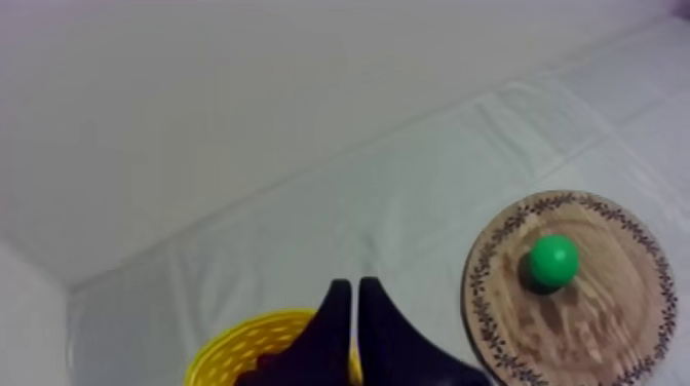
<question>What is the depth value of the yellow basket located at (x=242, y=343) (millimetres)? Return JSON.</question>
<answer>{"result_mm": 412}</answer>
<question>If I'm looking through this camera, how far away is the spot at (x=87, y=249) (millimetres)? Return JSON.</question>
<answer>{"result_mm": 556}</answer>
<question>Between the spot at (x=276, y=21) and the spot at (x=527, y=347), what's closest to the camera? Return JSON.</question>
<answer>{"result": "spot at (x=527, y=347)"}</answer>
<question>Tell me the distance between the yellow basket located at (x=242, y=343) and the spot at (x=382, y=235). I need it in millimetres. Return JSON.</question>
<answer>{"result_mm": 261}</answer>
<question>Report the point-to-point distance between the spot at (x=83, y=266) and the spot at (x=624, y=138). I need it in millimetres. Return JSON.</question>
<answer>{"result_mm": 977}</answer>
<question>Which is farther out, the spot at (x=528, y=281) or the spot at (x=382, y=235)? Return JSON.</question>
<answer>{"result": "spot at (x=382, y=235)"}</answer>
